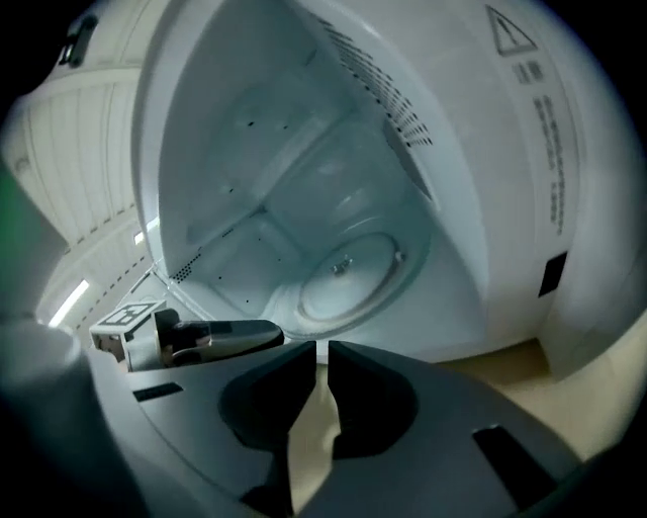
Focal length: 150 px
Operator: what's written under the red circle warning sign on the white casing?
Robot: the sign is a dark triangle, not a red circle
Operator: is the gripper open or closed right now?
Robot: it's nearly closed, with just a narrow gap between the tips.
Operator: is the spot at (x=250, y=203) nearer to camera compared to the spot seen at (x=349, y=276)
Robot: nope
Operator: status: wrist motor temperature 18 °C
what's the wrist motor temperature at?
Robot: 18 °C
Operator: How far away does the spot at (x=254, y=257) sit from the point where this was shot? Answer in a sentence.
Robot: As far as I can tell, the spot at (x=254, y=257) is 299mm from the camera.
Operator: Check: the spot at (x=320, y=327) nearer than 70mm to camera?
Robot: nope
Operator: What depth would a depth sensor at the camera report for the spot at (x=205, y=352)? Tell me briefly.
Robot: The camera is separated from the spot at (x=205, y=352) by 97mm.
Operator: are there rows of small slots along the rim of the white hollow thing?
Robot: yes, there are rows of small dark slots near its upper rim.
